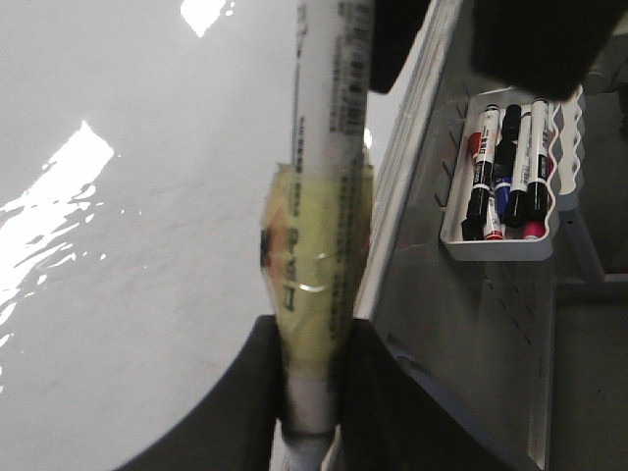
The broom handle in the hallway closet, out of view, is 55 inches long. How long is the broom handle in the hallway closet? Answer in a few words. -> 55 inches
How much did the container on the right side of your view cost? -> Can't tell from the photo.
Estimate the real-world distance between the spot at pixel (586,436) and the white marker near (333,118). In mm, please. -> 972 mm
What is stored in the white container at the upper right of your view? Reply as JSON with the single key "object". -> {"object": "markers"}
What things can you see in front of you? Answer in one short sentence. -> I see a shiny white board, a white tray of markers, and a blurry white and yellowish object held close to the camera.
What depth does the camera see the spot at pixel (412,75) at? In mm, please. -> 332 mm
